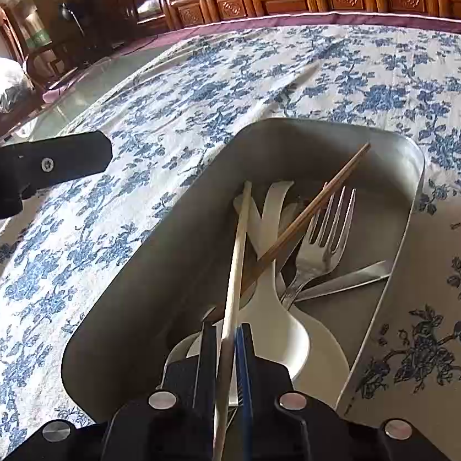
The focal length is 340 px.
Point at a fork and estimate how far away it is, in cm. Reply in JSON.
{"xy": [321, 250], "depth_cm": 19.2}
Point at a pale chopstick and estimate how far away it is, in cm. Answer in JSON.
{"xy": [223, 342], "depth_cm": 12.0}
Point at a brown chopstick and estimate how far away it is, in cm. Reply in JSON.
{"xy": [303, 221], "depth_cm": 17.6}
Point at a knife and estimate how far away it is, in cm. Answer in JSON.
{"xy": [379, 270], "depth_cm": 17.8}
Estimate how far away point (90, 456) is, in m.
0.07
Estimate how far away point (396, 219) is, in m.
0.20
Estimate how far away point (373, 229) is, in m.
0.20
